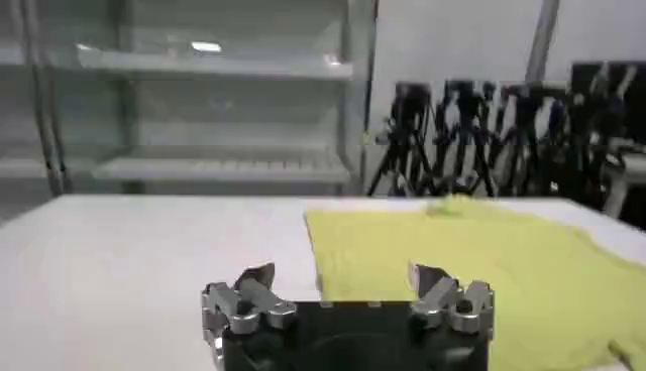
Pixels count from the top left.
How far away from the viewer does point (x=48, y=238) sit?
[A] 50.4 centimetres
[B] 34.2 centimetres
[A] 50.4 centimetres
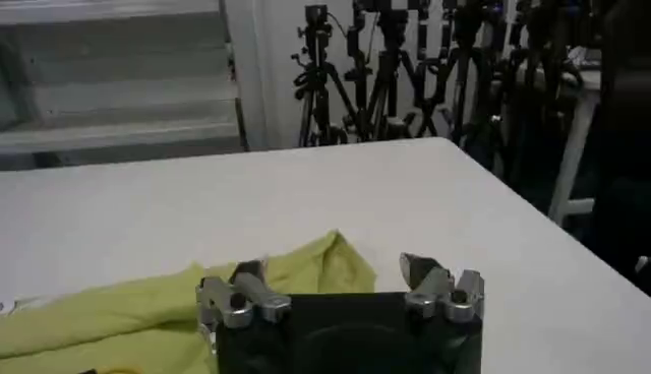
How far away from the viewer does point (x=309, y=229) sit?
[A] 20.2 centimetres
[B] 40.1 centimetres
[B] 40.1 centimetres
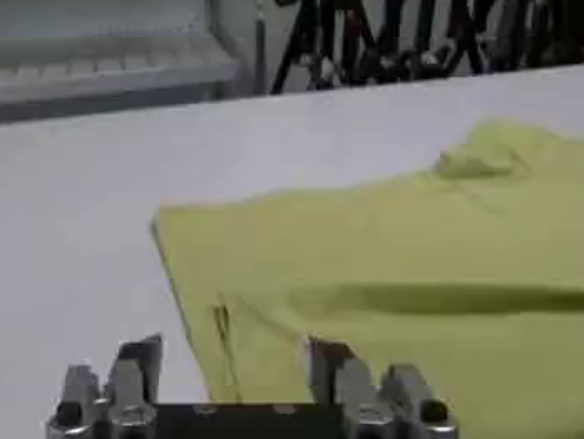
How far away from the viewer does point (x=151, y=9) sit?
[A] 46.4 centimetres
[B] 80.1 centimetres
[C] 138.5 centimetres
[C] 138.5 centimetres
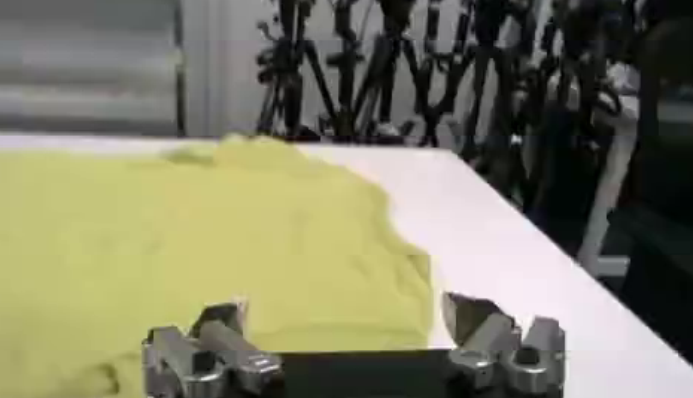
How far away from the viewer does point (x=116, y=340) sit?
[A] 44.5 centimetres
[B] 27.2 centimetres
[B] 27.2 centimetres
